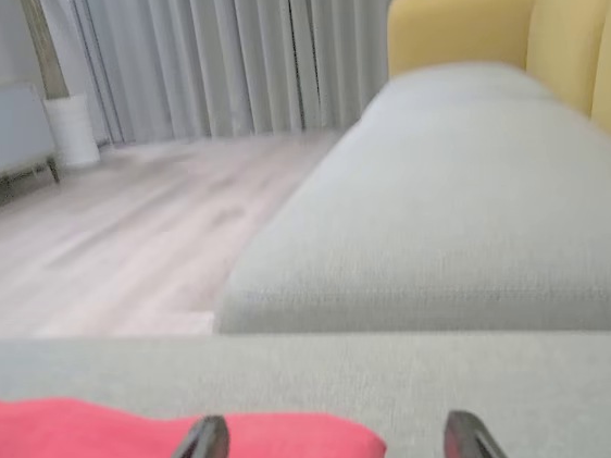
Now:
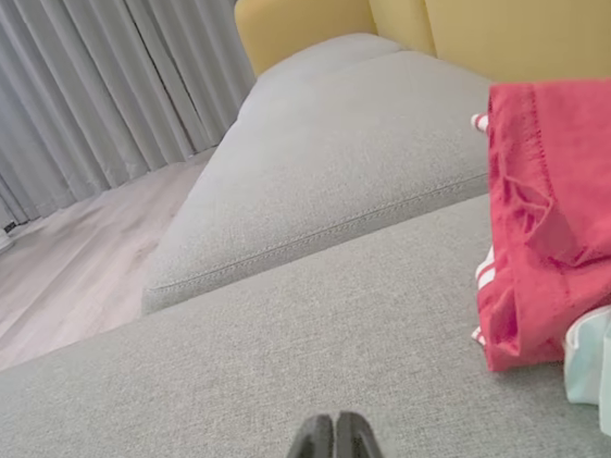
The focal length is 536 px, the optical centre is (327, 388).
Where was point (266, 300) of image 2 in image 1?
[392, 400]
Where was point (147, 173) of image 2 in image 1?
[251, 134]
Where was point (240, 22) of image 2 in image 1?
[392, 17]
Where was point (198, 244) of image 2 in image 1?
[302, 258]
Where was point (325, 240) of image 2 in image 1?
[445, 305]
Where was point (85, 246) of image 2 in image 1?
[169, 188]
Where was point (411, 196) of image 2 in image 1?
[559, 289]
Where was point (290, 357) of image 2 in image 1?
out of view
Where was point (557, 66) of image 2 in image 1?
out of view
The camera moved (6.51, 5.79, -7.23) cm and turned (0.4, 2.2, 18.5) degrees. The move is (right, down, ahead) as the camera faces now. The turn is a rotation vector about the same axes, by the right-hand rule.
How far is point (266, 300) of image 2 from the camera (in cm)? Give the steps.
Match in image 1: (392, 400)
Lens distortion: small
With the camera's turn undone = (392, 400) rotated by (-0.4, -2.2, -18.5) degrees = (373, 386)
Parallax in x = 373 − 266 = 107 px
Pixels from centre = 373 − 327 = 46 px
Depth = (focal length × move right − pixels from centre × move ahead) / parallax = (536 × 6.51 − 46 × (-7.23)) / 107 = (3489.36 − (-332.58)) / 107 = 3821.94 / 107 = 35.7 cm
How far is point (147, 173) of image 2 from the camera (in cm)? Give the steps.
Match in image 1: (251, 134)
Lens distortion: small
With the camera's turn undone = (251, 134) rotated by (-0.4, -2.2, -18.5) degrees = (154, 177)
Parallax in x = 154 − 147 = 7 px, too small to triangulate
Depth by eye ≈ 350.6 cm
